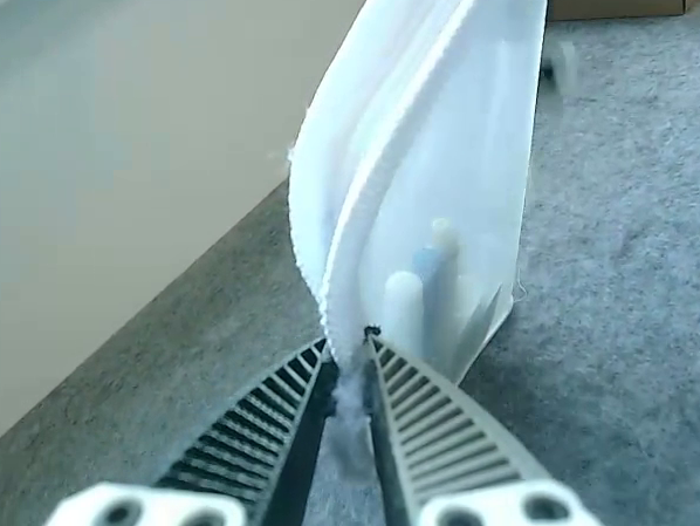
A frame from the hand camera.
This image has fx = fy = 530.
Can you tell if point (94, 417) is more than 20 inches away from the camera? no
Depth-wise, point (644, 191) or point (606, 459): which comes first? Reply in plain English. Point (606, 459) is the nearer one.
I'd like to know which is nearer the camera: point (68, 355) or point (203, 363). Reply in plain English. That's point (203, 363).
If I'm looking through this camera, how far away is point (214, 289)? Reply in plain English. Roughly 17.4 inches.
